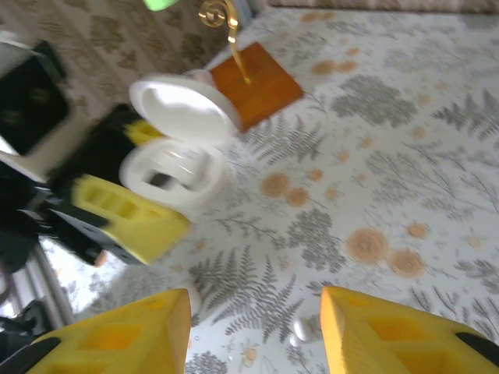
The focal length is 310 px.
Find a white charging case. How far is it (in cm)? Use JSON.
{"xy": [189, 111], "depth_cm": 16.2}
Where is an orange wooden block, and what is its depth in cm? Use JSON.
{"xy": [273, 89], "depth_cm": 51.2}
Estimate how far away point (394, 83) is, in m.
0.436
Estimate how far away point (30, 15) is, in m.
0.509
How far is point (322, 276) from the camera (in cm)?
32.9
